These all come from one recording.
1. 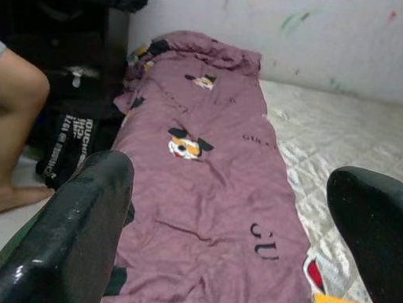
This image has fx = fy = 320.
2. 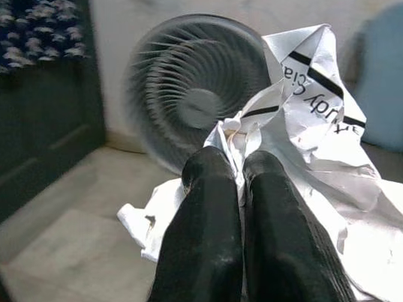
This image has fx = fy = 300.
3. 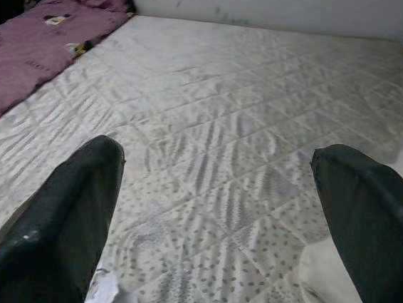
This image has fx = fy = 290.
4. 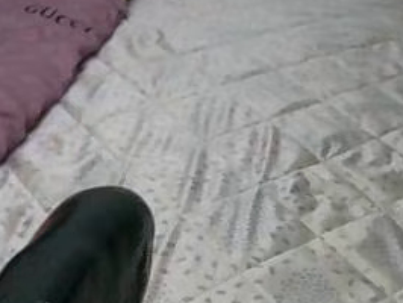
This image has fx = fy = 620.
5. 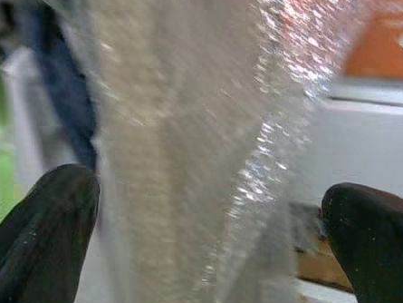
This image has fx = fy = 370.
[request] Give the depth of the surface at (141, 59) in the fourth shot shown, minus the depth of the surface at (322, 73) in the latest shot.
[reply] 53 cm
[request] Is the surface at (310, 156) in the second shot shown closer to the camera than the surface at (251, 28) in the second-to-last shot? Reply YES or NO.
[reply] YES
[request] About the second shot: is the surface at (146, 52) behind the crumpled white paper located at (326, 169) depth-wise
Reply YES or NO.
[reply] YES
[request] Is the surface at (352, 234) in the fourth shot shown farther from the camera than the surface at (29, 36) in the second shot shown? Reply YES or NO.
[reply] NO
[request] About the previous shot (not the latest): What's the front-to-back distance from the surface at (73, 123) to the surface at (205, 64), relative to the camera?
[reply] 12 cm
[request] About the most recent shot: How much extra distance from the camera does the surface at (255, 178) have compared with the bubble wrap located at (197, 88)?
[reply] 5 cm
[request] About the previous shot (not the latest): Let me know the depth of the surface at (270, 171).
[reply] 67 cm
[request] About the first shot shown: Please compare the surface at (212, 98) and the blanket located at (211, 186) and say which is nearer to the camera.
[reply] the blanket located at (211, 186)
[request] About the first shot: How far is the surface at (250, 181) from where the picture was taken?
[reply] 72 cm
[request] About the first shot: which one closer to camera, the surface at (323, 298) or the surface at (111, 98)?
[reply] the surface at (323, 298)
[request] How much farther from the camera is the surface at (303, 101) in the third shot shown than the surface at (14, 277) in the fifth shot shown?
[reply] 78 cm
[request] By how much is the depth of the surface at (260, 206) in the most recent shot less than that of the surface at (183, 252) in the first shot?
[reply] 20 cm
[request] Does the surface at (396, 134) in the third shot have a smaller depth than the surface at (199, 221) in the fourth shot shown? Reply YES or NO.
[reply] NO
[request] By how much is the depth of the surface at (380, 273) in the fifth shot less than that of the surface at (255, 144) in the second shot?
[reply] 3 cm
